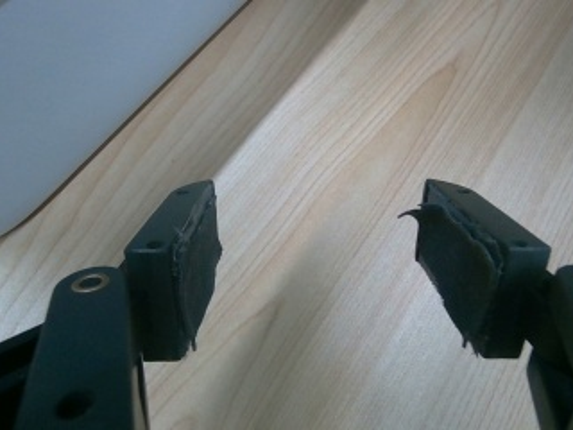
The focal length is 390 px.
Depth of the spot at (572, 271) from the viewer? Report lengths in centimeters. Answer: About 7.0 cm.
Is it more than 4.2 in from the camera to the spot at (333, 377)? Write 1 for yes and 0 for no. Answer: 1
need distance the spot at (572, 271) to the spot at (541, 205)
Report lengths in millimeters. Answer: That's roughly 114 mm.
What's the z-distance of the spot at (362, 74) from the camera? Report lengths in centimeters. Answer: 18.3 cm from the camera.
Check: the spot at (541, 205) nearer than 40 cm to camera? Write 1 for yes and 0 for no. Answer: 1
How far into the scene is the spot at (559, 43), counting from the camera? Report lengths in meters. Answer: About 0.198 m.
